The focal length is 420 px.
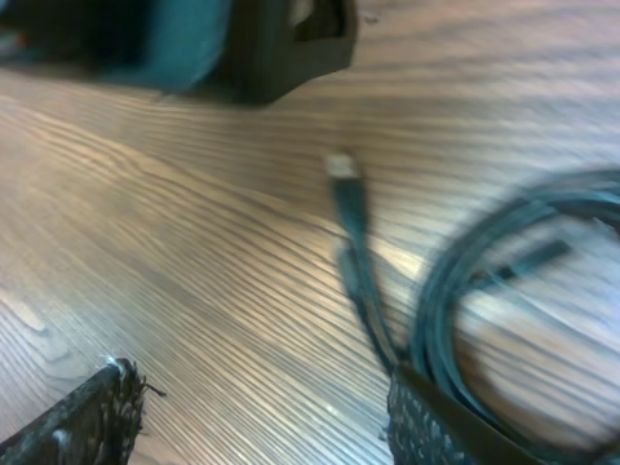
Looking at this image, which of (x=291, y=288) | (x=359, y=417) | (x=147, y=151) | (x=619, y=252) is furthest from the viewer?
(x=147, y=151)

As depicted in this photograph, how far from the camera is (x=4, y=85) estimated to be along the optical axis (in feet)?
1.405

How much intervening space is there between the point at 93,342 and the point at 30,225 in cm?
14.5

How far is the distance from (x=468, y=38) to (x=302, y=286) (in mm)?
142

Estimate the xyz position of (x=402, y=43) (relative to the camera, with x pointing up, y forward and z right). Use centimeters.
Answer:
(9.5, 21.4, 4.6)

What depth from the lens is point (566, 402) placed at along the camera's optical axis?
0.163 m

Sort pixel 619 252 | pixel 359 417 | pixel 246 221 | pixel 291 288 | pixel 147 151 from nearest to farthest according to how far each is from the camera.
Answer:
pixel 619 252 → pixel 359 417 → pixel 291 288 → pixel 246 221 → pixel 147 151

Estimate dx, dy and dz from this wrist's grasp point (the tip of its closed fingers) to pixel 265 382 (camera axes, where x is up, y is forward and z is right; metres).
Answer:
(-0.046, 0.128, -0.015)

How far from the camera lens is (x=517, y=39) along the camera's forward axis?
0.620ft

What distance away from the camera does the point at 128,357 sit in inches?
10.76

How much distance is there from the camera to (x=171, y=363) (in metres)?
0.255

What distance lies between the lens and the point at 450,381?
17.9 centimetres

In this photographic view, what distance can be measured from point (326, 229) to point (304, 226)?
0.013m

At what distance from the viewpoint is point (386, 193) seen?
206 mm

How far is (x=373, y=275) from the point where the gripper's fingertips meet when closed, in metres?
0.116

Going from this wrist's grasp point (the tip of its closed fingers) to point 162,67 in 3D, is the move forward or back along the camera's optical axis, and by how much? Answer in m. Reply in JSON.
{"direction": "back", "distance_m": 0.023}

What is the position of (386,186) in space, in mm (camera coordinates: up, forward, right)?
(22, 207, 36)

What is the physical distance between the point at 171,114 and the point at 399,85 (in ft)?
0.532

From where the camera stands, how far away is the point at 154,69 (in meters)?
0.072

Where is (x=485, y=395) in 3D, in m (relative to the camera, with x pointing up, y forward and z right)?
(-0.066, 0.175, 0.070)

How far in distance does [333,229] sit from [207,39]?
0.155 meters

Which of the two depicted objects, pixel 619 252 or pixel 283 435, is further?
pixel 283 435

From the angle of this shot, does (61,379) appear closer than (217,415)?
No

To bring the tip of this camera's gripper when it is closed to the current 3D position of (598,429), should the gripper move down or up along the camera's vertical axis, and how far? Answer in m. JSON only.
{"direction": "down", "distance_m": 0.035}

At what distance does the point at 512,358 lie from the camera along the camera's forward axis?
0.173 m

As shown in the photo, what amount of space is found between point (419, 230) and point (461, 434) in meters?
0.137

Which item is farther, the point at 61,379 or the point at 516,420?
the point at 61,379
